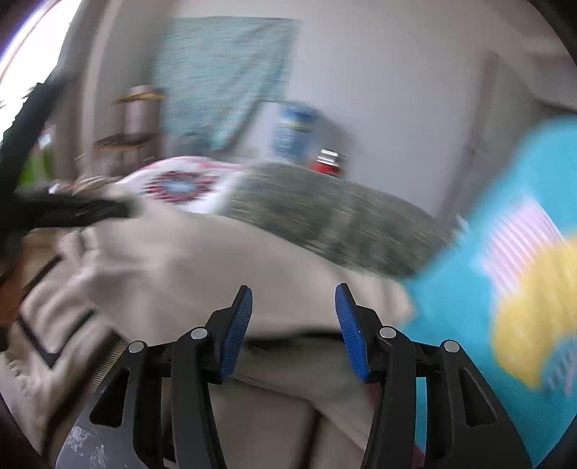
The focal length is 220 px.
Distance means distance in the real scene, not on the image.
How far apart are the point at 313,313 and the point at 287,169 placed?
291 mm

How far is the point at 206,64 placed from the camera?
1281mm

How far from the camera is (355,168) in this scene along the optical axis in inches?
63.96

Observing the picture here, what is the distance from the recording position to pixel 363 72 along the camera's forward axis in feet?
4.093

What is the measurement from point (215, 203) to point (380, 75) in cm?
163.5

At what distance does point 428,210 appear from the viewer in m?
1.706

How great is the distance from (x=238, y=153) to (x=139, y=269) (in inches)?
64.84

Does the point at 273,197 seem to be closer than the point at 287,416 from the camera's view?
No

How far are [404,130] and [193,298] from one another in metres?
1.765

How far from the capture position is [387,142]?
1488 millimetres

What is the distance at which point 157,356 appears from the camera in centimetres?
6.1

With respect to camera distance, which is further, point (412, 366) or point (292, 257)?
point (292, 257)

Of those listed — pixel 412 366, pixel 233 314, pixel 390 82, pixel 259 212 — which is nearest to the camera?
pixel 412 366

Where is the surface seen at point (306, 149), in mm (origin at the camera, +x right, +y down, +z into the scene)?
(74, -606, 1455)

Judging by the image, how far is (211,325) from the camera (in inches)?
3.15

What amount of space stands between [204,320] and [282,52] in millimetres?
1783

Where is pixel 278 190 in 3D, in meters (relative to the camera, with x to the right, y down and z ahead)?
(-0.028, -0.074, 0.345)

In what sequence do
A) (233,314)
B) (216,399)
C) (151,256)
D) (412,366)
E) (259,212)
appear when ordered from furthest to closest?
(259,212) > (151,256) > (216,399) > (233,314) > (412,366)

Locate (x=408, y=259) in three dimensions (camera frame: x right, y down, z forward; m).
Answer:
(0.175, 0.035, 0.317)

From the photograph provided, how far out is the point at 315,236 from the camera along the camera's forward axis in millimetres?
303

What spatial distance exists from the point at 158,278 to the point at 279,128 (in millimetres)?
1412

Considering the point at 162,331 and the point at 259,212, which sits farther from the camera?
the point at 259,212

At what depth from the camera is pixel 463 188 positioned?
1522 millimetres
